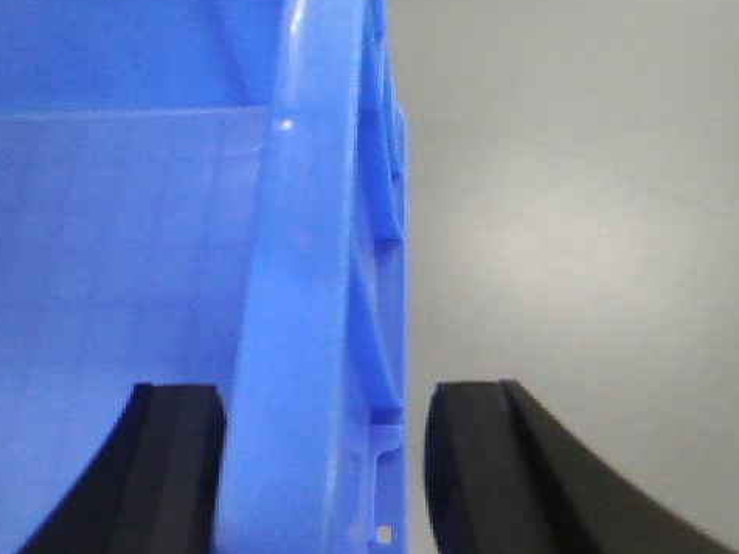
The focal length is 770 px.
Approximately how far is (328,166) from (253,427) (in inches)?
1.57

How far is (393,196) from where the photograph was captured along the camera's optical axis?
0.268m

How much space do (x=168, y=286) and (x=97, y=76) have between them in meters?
0.086

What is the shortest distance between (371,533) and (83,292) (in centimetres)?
14.4

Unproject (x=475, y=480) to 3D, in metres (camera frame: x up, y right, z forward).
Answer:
(-0.024, 0.012, 0.093)

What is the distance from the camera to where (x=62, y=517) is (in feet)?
0.272

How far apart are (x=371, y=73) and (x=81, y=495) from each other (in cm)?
11.7

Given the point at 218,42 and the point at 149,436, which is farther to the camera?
the point at 218,42

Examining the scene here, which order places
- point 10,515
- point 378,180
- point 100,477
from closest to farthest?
point 100,477, point 378,180, point 10,515

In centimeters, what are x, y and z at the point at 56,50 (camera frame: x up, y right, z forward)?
(8.2, -11.3, 27.0)

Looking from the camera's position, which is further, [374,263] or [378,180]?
[374,263]

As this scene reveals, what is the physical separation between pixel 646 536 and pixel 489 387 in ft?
0.119

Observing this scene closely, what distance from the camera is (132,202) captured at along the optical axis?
315 millimetres

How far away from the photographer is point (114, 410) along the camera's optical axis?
286 millimetres

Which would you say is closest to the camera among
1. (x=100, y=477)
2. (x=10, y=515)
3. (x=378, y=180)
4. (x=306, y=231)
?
(x=100, y=477)

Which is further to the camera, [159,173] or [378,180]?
[159,173]

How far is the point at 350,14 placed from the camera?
0.134 meters

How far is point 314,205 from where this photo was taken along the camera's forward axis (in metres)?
0.112

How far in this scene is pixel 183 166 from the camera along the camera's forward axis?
317mm

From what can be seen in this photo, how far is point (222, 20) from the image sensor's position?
0.251 meters

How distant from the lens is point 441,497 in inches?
4.25

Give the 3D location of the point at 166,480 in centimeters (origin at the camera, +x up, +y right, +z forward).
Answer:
(-2.4, -2.4, 9.1)

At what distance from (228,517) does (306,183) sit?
0.046 m
